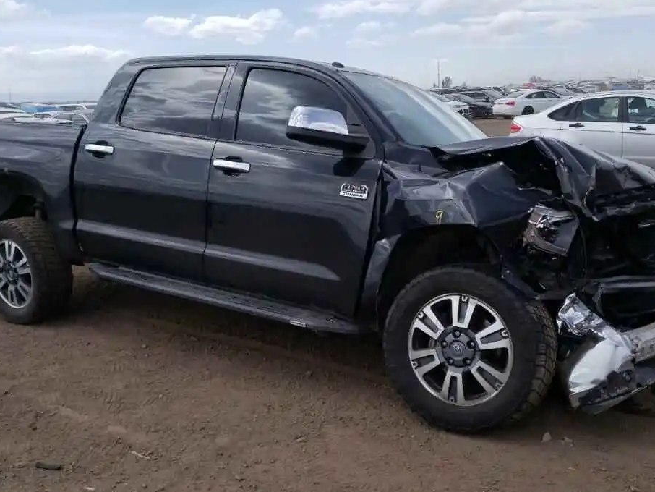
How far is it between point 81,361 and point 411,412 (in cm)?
217

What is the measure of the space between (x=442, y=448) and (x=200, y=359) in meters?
1.81

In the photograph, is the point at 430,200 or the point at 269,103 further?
the point at 269,103

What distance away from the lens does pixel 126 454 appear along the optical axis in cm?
362

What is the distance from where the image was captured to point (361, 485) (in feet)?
11.0

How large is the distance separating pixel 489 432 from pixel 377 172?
1.45 m

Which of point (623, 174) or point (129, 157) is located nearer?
point (623, 174)

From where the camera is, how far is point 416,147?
4.02 meters

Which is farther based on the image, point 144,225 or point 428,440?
point 144,225

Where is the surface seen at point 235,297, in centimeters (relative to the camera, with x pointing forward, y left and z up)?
(448, 55, -31)

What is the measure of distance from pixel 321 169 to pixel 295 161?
18cm

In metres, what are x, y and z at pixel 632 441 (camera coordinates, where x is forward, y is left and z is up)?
(3.72, -1.52, -0.97)

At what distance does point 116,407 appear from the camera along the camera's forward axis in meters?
4.13

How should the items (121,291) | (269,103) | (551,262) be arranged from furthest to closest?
(121,291) → (269,103) → (551,262)

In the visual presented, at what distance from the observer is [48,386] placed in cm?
441

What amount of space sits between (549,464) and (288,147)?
217 cm

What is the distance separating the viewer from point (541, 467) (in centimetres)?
348

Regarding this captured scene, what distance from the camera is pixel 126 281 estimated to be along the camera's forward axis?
192 inches

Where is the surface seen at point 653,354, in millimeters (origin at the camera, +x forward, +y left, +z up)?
(3786, -1649, -547)

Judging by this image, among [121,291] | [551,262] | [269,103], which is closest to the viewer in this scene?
[551,262]

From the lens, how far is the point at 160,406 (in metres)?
4.15

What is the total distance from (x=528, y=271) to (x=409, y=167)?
0.82 metres

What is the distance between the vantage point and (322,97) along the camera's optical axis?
433cm
